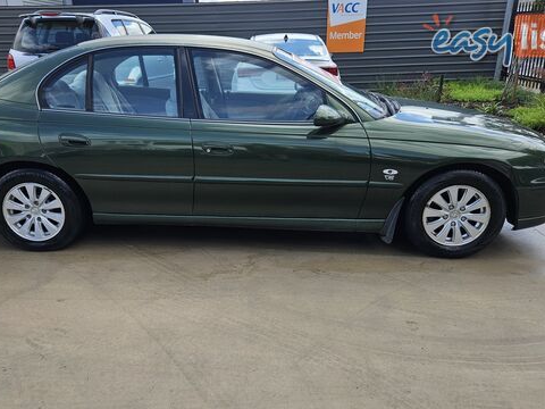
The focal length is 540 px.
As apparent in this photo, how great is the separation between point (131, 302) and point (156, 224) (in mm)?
880

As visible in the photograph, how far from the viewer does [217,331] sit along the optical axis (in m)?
3.11

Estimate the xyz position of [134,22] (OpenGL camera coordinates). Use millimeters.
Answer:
(-2508, 3313, -9625)

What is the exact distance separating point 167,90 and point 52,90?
872 mm

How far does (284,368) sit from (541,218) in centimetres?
247

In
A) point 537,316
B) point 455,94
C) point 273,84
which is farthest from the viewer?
point 455,94

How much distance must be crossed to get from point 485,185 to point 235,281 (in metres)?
1.93

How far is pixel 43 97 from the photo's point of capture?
3.93 meters

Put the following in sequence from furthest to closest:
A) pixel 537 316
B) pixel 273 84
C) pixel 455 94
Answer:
pixel 455 94 → pixel 273 84 → pixel 537 316

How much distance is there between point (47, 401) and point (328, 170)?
7.74ft

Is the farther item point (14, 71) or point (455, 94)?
point (455, 94)

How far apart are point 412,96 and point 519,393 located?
8.36 m

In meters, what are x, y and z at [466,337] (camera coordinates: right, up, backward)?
(1.10, -0.76, -3.15)

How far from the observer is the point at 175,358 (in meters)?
2.85

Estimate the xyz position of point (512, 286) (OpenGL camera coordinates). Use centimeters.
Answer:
(164, -56, -379)

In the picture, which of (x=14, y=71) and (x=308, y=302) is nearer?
(x=308, y=302)

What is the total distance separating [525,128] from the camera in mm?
4446

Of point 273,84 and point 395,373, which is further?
point 273,84

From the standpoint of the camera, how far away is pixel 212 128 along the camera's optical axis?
3846mm

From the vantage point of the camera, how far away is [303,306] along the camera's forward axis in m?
3.41

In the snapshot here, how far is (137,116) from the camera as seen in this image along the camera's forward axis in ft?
12.8

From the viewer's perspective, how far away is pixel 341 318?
330 centimetres

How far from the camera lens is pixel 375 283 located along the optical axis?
12.3 ft
